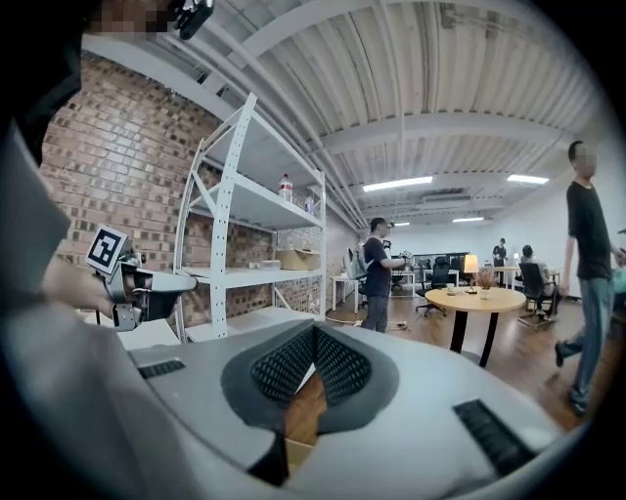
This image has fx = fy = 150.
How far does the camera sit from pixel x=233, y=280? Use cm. 53
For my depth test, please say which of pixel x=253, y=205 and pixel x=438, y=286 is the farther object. pixel x=438, y=286
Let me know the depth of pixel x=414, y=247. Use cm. 489
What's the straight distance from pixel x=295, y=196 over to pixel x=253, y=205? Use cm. 154
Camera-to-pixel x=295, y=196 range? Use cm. 227
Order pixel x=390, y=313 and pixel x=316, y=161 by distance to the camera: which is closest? pixel x=316, y=161
